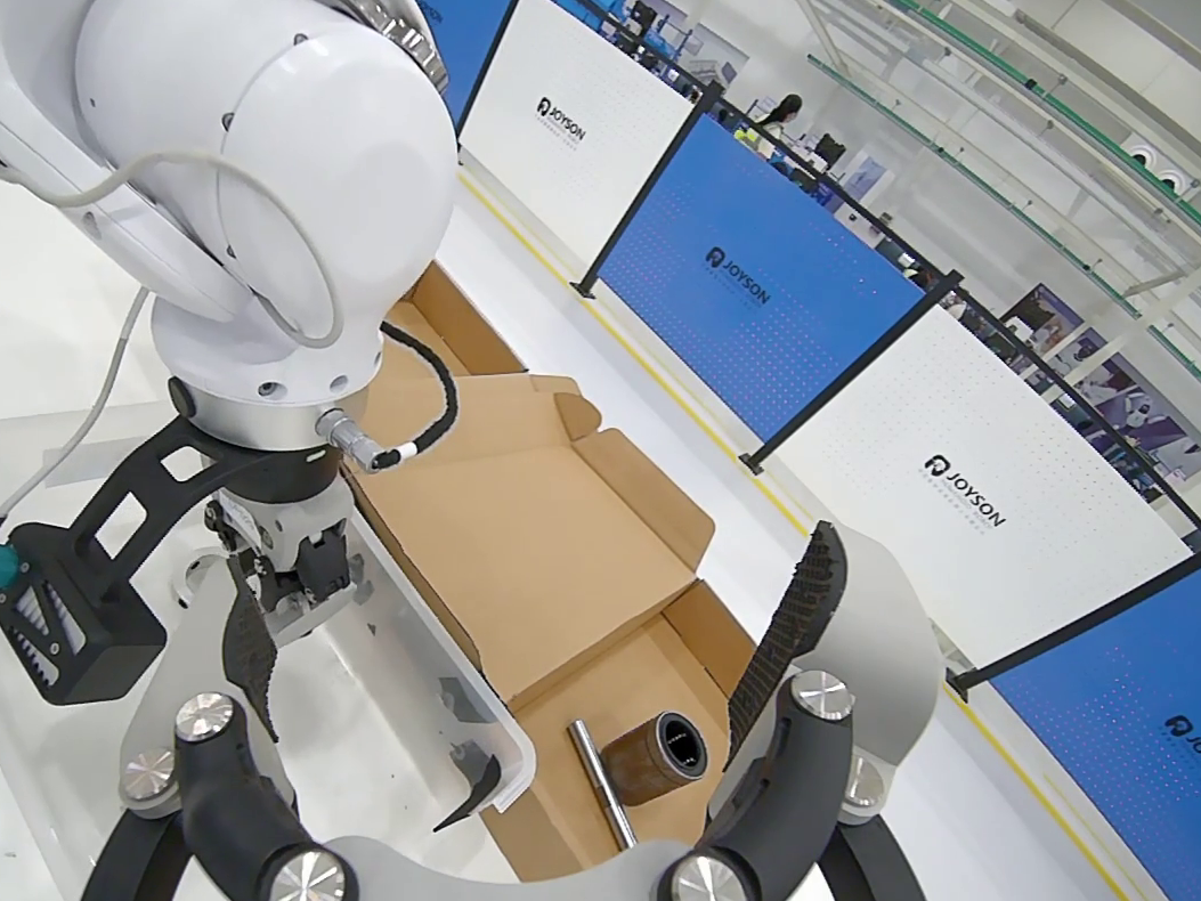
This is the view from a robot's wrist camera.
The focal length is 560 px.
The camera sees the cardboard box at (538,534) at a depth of 19.2 inches.
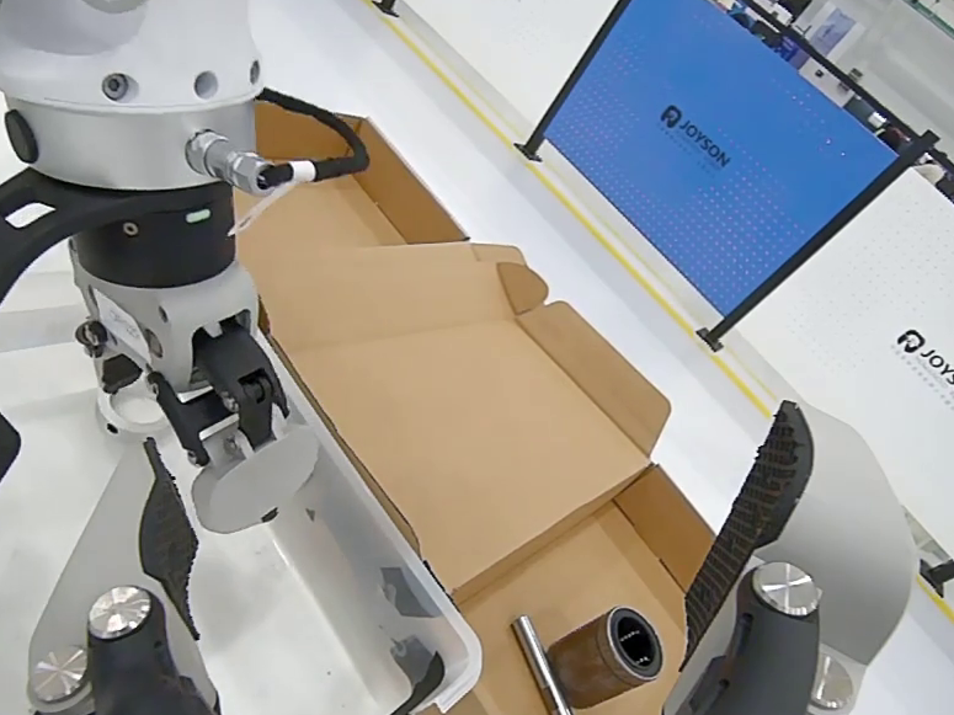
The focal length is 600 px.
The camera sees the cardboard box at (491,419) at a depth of 19.4 inches.
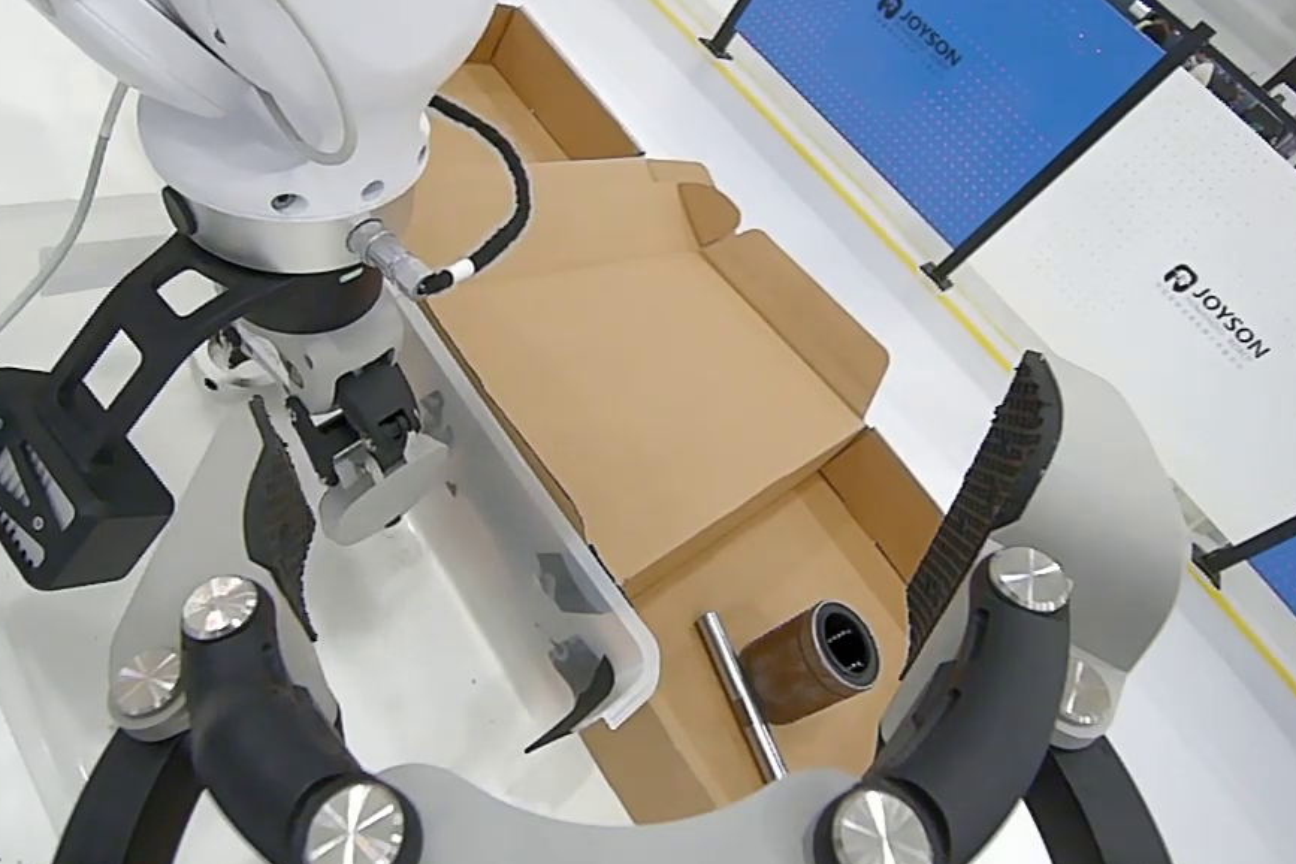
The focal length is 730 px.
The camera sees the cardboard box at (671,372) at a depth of 19.4 inches.
